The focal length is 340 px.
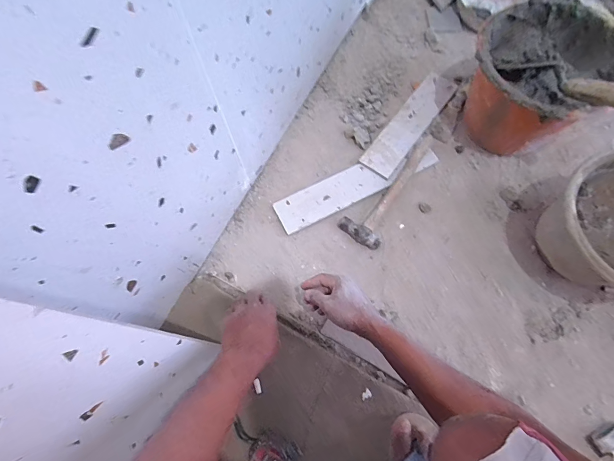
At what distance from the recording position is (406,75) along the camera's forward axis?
2.755 feet

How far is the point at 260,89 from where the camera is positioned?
564 mm

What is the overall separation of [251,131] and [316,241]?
0.839 ft

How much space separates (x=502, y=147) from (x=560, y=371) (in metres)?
0.473

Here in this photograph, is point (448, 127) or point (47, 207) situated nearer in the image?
point (47, 207)

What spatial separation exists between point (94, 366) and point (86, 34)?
0.293m

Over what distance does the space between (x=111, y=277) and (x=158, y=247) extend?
8.2 cm

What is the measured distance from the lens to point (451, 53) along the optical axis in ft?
2.916

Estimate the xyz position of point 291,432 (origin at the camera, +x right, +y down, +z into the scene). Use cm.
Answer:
(-2.7, 34.3, 57.1)

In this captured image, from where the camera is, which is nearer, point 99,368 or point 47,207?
point 47,207

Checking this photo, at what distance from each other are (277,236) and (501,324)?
48.0 cm

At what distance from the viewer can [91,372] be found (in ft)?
1.071

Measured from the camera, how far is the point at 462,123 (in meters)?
0.779

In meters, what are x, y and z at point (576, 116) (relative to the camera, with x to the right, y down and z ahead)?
(0.455, -0.192, 0.567)

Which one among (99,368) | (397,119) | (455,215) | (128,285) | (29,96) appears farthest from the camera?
(397,119)

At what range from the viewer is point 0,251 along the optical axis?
0.280 meters

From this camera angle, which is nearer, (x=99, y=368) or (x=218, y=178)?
(x=99, y=368)

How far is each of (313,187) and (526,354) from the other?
53.3 cm

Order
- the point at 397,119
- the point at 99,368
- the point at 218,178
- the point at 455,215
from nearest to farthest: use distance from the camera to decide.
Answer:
the point at 99,368, the point at 218,178, the point at 455,215, the point at 397,119

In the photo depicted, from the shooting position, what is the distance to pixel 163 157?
417mm

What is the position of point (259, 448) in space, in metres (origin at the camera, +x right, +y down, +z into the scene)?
(-0.075, 0.345, 0.534)

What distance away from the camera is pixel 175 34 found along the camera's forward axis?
0.346 metres

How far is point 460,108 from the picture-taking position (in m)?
0.796
